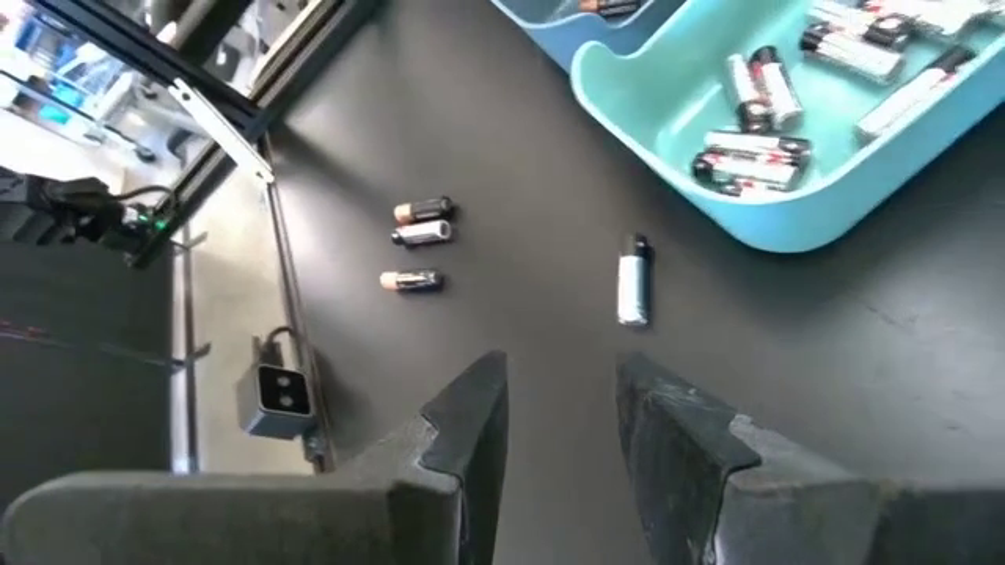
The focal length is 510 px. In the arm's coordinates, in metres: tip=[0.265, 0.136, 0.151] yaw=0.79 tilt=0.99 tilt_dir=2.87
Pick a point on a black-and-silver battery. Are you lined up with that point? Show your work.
Black-and-silver battery: pixel (936, 69)
Going straight down, the gripper lands at: (743, 458)
Offset right in the picture ~ 0.112 m
Offset up in the picture ~ 0.152 m
Picture right, in the arm's axes = (cos(yaw), sin(yaw)) = (cos(0.79), sin(0.79)) = (0.704, 0.710)
Picture up, in the arm's axes = (-sin(yaw), cos(yaw)) = (-0.710, 0.704)
Move = offset right * picture right + offset up * picture up = 0.112 * (0.704, 0.710) + 0.152 * (-0.710, 0.704) = (-0.029, 0.187) m
Goal = tip + move = (0.265, 0.136) + (-0.029, 0.187) = (0.236, 0.323) m
Distance to move = sqrt((-0.029)**2 + 0.187**2) = 0.189 m
Lined up (within 0.02 m)? 0.189 >= 0.02, so no
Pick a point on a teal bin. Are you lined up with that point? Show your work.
Teal bin: pixel (650, 93)
Going straight down, the gripper lands at: (743, 458)
Offset right in the picture ~ -0.004 m
Offset up in the picture ~ 0.192 m
Picture right, in the arm's axes = (cos(yaw), sin(yaw)) = (cos(0.79), sin(0.79)) = (0.704, 0.710)
Picture up, in the arm's axes = (-sin(yaw), cos(yaw)) = (-0.710, 0.704)
Move = offset right * picture right + offset up * picture up = -0.004 * (0.704, 0.710) + 0.192 * (-0.710, 0.704) = (-0.139, 0.132) m
Goal = tip + move = (0.265, 0.136) + (-0.139, 0.132) = (0.126, 0.268) m
Distance to move = sqrt((-0.139)**2 + 0.132**2) = 0.192 m
Lined up (within 0.02 m)? 0.192 >= 0.02, so no
